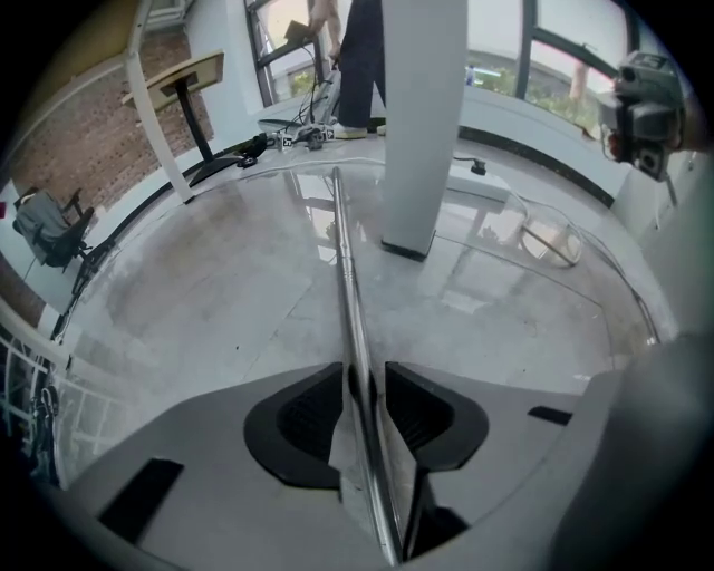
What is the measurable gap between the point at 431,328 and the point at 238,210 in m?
0.410

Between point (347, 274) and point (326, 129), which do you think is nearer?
point (347, 274)

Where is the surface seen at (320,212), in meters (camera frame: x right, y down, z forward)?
(-0.061, -0.111, 0.249)

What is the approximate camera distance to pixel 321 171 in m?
0.381

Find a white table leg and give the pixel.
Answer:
(423, 124)

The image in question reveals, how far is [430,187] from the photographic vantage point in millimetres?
121

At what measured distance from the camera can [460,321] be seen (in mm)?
133

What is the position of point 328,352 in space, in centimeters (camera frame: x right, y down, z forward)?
(-2.5, 5.5, 12.6)

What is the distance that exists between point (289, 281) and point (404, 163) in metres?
0.154

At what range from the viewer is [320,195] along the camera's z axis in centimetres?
28.8

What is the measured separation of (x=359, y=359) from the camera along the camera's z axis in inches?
4.24

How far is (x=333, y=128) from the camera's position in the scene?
55.1 centimetres

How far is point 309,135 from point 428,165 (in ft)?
2.362

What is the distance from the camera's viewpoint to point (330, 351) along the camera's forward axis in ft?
0.413

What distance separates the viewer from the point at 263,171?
46.8 centimetres

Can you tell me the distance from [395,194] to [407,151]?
0.039 m

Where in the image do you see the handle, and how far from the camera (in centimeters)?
(344,258), 17.1 centimeters

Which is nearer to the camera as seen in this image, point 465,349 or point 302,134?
point 465,349

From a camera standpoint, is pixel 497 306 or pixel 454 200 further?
pixel 454 200
